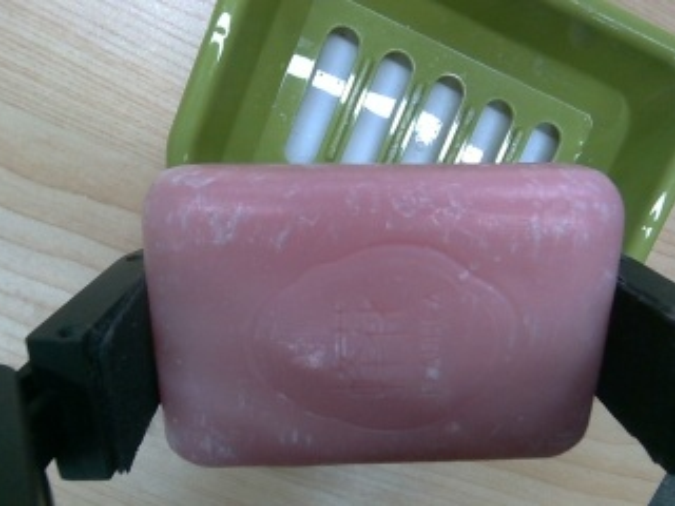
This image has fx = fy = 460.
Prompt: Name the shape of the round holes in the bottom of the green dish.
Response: The holes in the green dish are not round; they are elongated slots with rounded ends.

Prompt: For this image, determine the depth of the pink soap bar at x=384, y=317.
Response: 7.0 cm.

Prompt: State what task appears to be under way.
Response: The gripper seems to be placing a bar of soap into a soap dish or lifting it out.

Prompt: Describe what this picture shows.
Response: A pink bar with an oval imprint is held between black gripper jaws in front of a green slotted dish on a light wood-grain surface.

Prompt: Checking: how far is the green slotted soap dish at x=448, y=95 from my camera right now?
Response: 14.4 cm.

